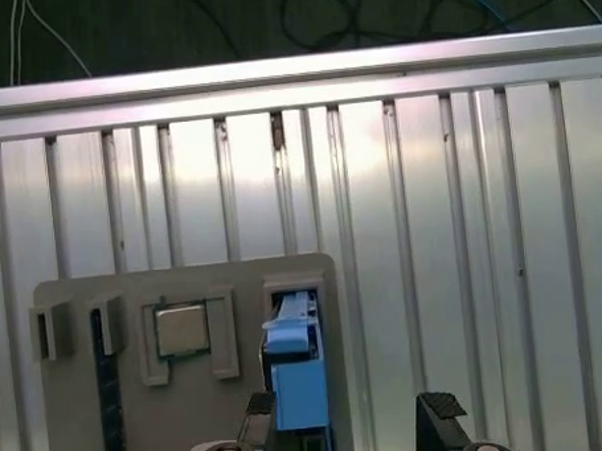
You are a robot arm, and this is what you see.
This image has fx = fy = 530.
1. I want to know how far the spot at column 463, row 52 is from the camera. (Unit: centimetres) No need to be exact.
36 centimetres
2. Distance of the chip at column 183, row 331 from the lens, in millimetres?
354 millimetres
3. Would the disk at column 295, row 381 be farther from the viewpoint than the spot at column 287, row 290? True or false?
False
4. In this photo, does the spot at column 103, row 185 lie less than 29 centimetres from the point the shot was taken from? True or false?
False
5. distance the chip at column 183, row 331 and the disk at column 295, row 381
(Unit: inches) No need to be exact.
6 inches
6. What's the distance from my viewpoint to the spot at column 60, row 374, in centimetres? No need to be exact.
36 centimetres
